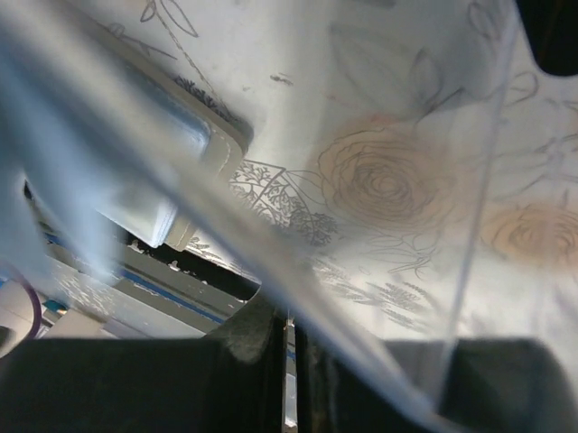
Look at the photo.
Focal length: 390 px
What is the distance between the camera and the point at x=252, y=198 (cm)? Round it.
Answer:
13 centimeters from the camera.
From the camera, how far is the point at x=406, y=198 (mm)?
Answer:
Roughly 102 millimeters.
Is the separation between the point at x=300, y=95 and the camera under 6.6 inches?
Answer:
yes
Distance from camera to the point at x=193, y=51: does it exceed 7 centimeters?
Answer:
yes
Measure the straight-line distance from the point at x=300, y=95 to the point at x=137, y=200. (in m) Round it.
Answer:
roughly 0.06 meters
